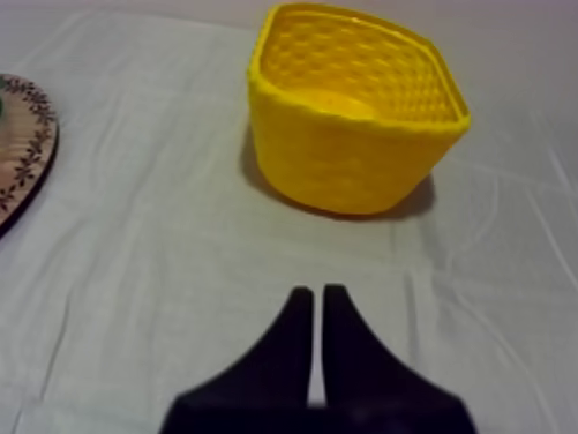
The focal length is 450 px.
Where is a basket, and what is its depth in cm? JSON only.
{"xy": [321, 67], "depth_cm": 48.2}
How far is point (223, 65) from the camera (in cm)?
50.4
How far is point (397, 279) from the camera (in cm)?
34.8
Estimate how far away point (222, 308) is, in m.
0.292
